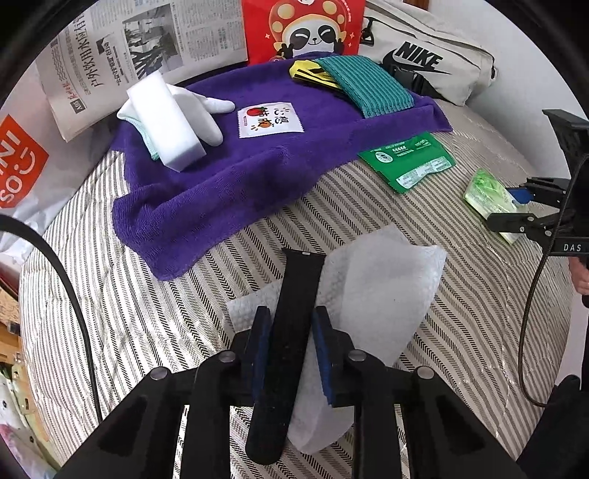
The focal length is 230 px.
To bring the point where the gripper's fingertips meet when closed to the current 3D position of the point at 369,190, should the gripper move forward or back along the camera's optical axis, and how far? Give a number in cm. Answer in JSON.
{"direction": "forward", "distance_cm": 3.7}

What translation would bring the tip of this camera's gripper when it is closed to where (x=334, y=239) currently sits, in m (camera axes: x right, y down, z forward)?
(0.029, -0.046, 0.019)

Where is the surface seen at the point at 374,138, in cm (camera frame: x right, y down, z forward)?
(7.5, -10.5, 17.3)

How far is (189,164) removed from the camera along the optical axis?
6.47 inches

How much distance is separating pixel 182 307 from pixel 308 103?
252 millimetres

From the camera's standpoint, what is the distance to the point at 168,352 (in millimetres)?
114

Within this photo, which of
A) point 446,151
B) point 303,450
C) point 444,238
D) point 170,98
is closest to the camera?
point 303,450

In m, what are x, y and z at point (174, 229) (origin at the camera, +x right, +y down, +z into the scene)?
(-0.069, -0.015, 0.121)

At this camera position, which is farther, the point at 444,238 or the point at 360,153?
the point at 360,153

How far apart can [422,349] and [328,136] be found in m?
0.157

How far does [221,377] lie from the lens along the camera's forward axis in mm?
67

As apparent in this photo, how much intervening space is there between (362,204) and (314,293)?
80 mm

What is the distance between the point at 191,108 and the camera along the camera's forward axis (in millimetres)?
165

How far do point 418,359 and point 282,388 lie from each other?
8.3 centimetres

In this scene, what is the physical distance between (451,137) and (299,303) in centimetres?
30.9

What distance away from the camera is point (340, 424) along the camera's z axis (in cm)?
9.8

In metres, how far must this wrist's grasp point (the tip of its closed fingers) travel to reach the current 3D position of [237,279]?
0.038

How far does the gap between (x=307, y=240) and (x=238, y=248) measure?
0.149ft

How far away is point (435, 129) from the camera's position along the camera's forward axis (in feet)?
0.722

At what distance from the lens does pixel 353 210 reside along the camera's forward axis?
160mm

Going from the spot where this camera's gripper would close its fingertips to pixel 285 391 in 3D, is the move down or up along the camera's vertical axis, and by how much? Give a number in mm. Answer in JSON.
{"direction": "down", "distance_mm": 36}

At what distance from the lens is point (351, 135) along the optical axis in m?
0.154

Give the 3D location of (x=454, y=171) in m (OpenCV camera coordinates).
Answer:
(0.183, -0.095, 0.191)

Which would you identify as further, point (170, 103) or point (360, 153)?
point (360, 153)

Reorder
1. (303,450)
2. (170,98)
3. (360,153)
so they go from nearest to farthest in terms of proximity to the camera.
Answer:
(303,450)
(170,98)
(360,153)

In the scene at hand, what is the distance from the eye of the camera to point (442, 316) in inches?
4.86

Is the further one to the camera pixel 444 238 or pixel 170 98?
pixel 444 238
